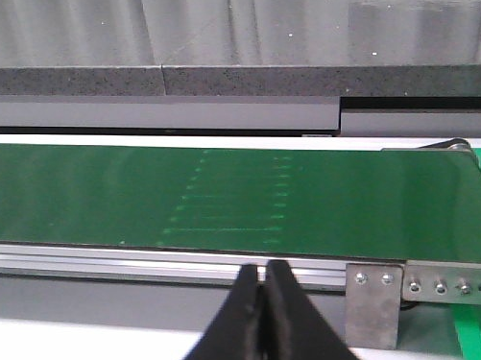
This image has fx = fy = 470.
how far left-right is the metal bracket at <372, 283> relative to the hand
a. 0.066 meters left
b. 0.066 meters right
b
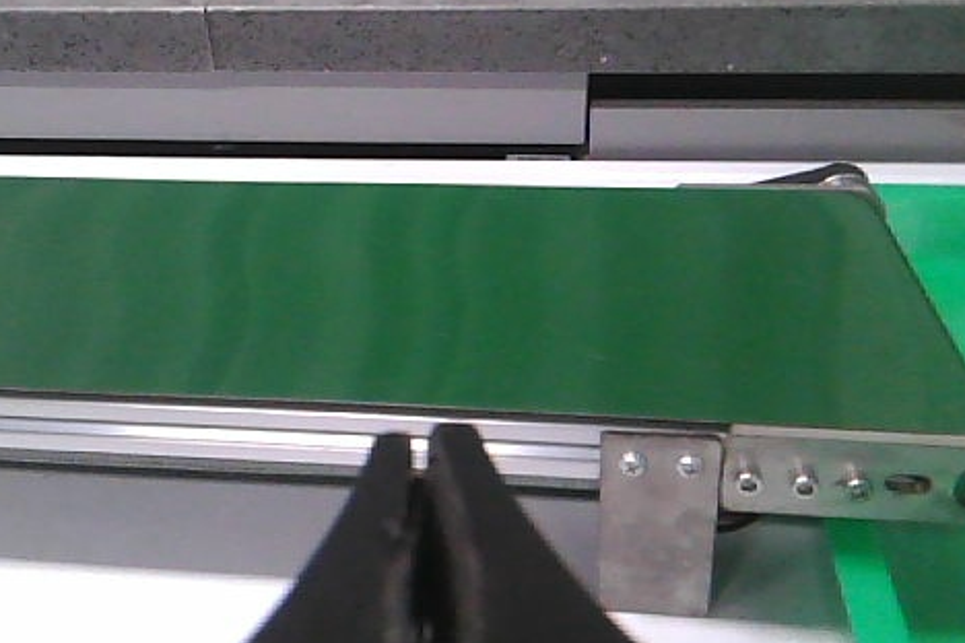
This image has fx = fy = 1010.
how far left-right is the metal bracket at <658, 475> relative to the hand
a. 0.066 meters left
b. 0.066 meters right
b
